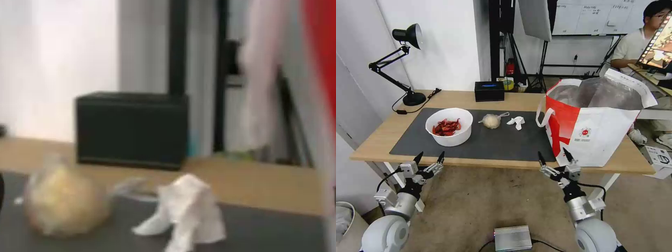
Which object, the black tissue box at 132,128 or point 56,169, has more distance to the camera?
black tissue box at 132,128

How far from the camera would you say the crumpled white tissue at 182,215 is in centimetres? A rough figure will do.
42

Which one is farther, camera-wise: point 80,164 or point 233,201?
point 80,164

